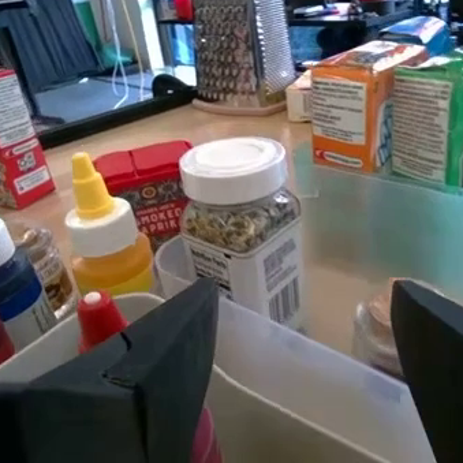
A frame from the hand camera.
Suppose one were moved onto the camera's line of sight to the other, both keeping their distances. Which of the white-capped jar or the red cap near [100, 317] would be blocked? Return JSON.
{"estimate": "the white-capped jar"}
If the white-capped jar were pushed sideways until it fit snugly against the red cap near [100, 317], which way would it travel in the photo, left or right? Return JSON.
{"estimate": "left"}
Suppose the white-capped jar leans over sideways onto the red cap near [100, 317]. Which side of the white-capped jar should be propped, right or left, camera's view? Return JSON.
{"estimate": "left"}
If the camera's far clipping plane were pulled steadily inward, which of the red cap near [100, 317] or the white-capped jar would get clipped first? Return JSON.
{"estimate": "the white-capped jar"}
